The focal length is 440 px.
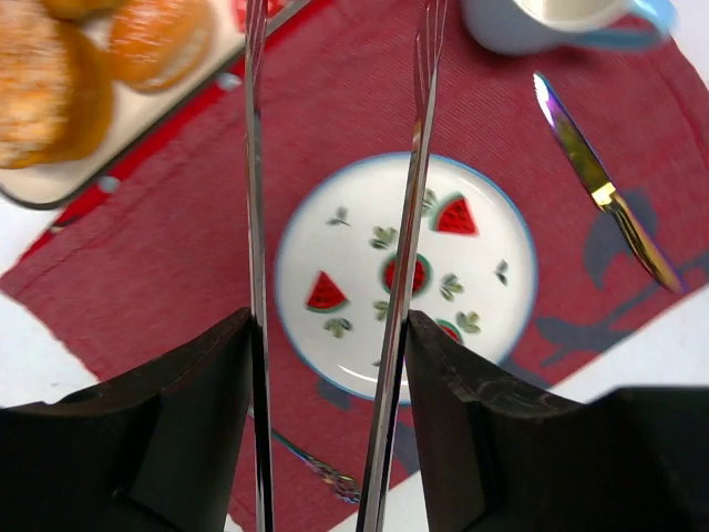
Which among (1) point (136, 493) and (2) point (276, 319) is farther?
(2) point (276, 319)

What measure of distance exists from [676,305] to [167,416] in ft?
1.413

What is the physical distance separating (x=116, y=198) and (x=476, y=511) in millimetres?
348

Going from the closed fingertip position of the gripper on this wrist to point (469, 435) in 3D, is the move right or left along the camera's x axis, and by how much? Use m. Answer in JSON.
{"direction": "right", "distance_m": 0.025}

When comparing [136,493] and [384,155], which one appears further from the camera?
[384,155]

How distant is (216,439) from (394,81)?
286mm

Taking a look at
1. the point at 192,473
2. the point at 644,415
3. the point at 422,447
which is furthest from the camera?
the point at 422,447

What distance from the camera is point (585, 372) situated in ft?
1.267

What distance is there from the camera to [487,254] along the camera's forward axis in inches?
13.75

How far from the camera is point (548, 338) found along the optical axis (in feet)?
1.216

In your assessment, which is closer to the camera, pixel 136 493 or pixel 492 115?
pixel 136 493

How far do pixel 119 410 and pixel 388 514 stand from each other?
0.432 meters

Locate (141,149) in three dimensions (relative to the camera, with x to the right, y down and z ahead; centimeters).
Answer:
(-15.8, -9.3, 33.2)

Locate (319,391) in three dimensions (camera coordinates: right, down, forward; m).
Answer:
(-0.024, 0.108, 0.386)

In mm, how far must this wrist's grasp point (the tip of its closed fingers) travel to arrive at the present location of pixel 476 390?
77

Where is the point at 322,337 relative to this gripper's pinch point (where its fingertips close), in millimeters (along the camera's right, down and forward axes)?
(-14, 40, 219)

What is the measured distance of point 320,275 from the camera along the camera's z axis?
355 millimetres

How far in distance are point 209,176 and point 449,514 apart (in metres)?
0.305

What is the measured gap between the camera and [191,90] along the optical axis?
1.054 feet

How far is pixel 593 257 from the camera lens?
1.162 ft

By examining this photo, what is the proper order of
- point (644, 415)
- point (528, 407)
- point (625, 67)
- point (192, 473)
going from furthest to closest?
point (625, 67) → point (192, 473) → point (528, 407) → point (644, 415)

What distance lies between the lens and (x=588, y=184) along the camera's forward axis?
1.111 ft

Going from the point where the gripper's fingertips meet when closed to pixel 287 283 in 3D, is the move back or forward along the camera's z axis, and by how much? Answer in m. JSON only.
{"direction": "forward", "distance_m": 0.205}

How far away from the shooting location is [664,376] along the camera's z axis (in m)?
0.388

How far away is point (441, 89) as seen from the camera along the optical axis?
1.048 ft

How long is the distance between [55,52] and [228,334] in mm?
250

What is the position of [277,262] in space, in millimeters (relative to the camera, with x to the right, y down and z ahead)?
(-55, -7, 350)
